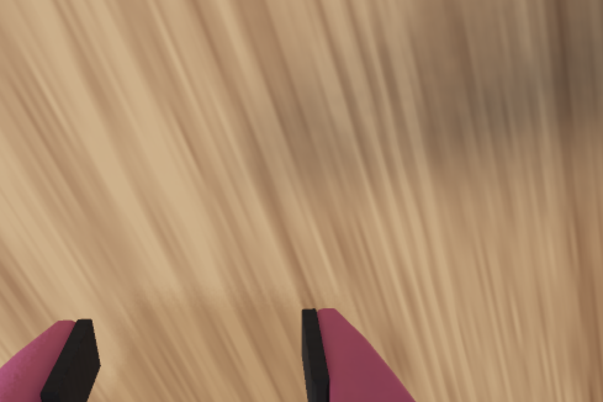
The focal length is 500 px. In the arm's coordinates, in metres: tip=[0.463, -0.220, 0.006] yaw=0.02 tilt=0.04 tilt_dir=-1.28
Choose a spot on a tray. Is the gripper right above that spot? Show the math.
Tray: at (275, 152)
Spot straight below the gripper: (214, 211)
Offset right in the image ≈ 0.014 m
Offset up in the image ≈ 0.014 m
Image right, in the arm's axes = (cos(yaw), sin(yaw)) = (cos(0.02), sin(0.02)) = (1.000, 0.020)
Image up, in the arm's axes = (-sin(yaw), cos(yaw)) = (-0.020, 1.000)
Move = offset right × image right + offset up × image up = 0.014 × (1.000, 0.020) + 0.014 × (-0.020, 1.000) = (0.014, 0.014) m
Goal = tip + move = (0.463, -0.220) + (0.014, 0.014) = (0.477, -0.206) m
Distance to move = √(0.014² + 0.014²) = 0.01980 m
Lined up (within 0.02 m)? 0.01980 < 0.02, so yes
